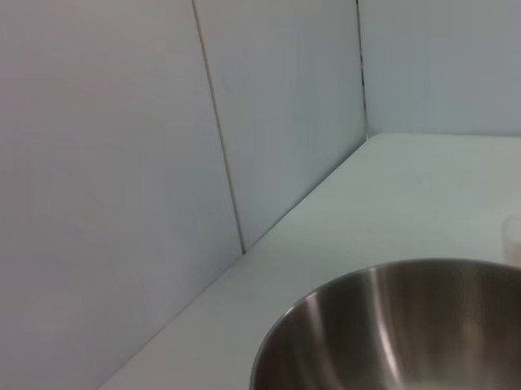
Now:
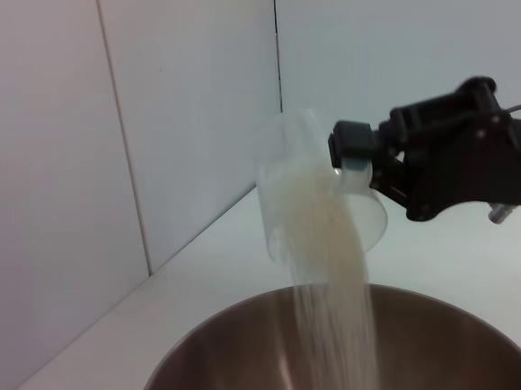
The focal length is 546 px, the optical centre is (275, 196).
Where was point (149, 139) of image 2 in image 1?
[240, 122]
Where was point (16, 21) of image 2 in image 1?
[122, 18]
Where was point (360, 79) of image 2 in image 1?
[446, 51]
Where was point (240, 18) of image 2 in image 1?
out of view
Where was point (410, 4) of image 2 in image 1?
out of view
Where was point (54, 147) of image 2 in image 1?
[158, 134]
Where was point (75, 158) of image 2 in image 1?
[176, 143]
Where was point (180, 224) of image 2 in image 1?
[269, 203]
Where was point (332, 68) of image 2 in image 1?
[416, 41]
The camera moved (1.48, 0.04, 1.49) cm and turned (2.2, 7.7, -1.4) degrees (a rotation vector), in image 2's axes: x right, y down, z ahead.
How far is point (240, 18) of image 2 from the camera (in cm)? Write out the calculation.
In image 1: out of view, so can't triangulate
Depth by eye ≈ 71.9 cm
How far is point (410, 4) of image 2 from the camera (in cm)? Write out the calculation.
In image 1: out of view, so can't triangulate
Depth by eye ≈ 74.9 cm
